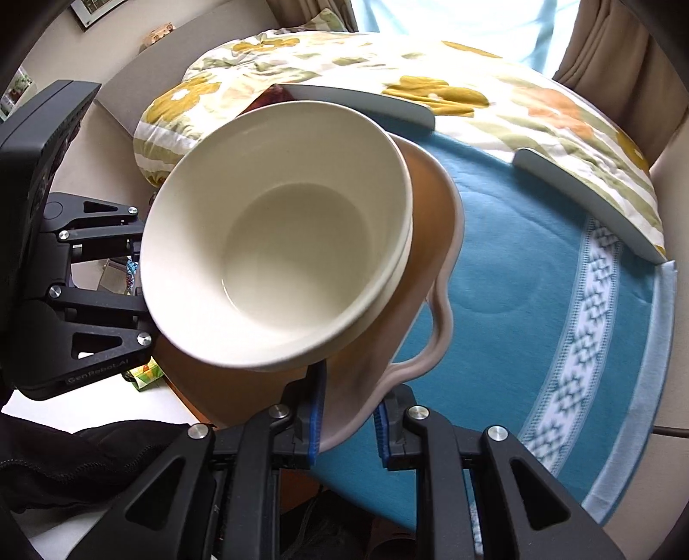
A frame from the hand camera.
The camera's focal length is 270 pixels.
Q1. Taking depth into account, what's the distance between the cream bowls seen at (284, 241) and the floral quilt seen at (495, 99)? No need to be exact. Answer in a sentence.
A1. The vector from the cream bowls seen at (284, 241) to the floral quilt seen at (495, 99) has a length of 0.73m.

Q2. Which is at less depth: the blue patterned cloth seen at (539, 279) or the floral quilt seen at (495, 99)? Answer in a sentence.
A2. Of the blue patterned cloth seen at (539, 279) and the floral quilt seen at (495, 99), the shallower in depth is the blue patterned cloth.

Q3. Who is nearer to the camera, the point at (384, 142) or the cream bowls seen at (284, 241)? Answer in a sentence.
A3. In the comparison between the point at (384, 142) and the cream bowls seen at (284, 241), the closer to the camera is the point at (384, 142).

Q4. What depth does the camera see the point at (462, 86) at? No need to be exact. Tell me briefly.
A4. The point at (462, 86) is at a depth of 0.50m.

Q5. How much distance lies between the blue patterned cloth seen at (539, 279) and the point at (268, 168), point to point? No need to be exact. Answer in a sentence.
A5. distance from the blue patterned cloth seen at (539, 279) to the point at (268, 168) is roughly 0.23m

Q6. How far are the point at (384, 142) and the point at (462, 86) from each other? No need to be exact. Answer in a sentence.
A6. The vector from the point at (384, 142) to the point at (462, 86) has a length of 0.72m.

